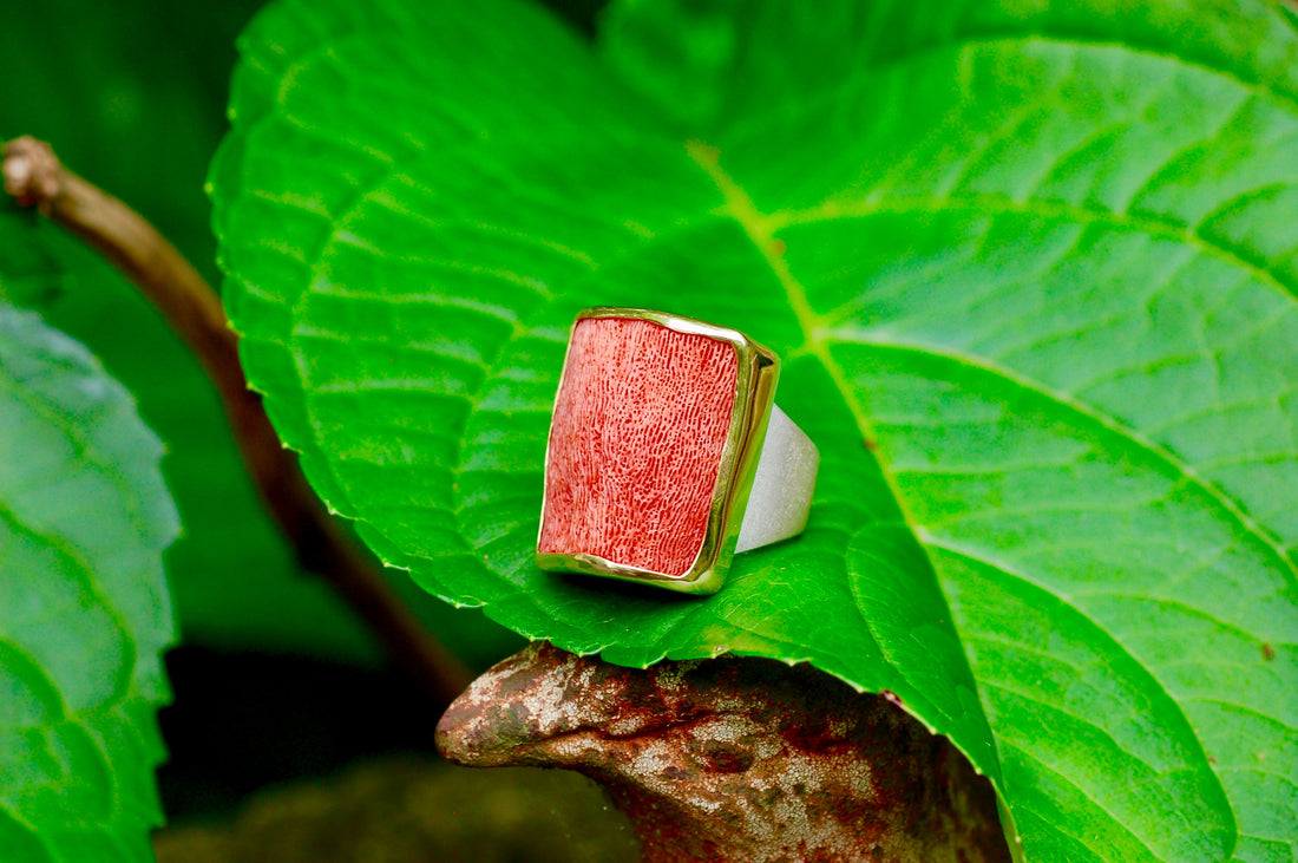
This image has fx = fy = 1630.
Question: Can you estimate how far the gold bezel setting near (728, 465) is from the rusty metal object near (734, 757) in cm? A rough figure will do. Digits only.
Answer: 3

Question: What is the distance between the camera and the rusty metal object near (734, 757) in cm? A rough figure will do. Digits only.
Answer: 15

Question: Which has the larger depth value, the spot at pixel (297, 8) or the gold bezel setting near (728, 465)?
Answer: spot at pixel (297, 8)

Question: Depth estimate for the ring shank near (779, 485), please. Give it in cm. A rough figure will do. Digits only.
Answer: 15

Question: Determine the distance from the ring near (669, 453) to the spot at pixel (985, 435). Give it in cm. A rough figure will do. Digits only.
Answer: 4

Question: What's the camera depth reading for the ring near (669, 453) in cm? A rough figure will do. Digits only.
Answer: 14

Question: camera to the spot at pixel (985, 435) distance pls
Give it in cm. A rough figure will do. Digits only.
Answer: 16

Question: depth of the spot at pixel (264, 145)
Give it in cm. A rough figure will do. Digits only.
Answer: 17

